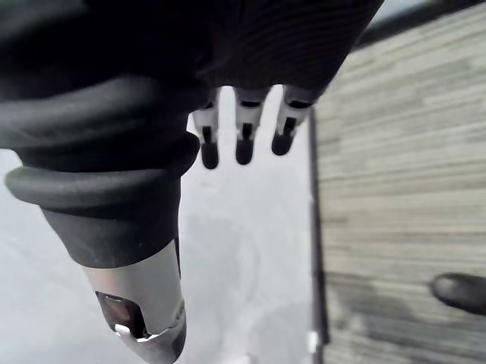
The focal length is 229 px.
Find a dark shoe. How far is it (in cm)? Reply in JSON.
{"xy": [459, 291], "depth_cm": 43.2}
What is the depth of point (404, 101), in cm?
57.1
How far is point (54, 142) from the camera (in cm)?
4.6
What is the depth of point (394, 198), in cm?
53.8
